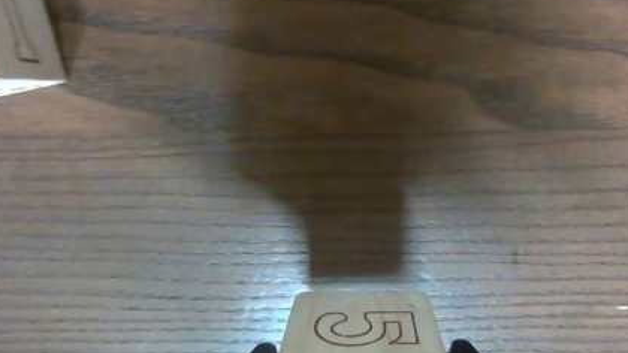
The picture puts the spot at x=411, y=196 at a depth of 13.1 cm.
The distance between the lens and the spot at x=419, y=343 is 8.3 cm.
Relative to the camera, the spot at x=567, y=350 sits at a depth of 13.8 cm.
The range from the camera to the spot at x=253, y=249 is 13.5 cm.
distance from the spot at x=476, y=147 to the spot at x=15, y=108 is roughly 11.9 cm
The picture puts the spot at x=15, y=108 at a depth of 13.0 cm.
From the lens, the spot at x=476, y=147 is about 12.8 cm away.
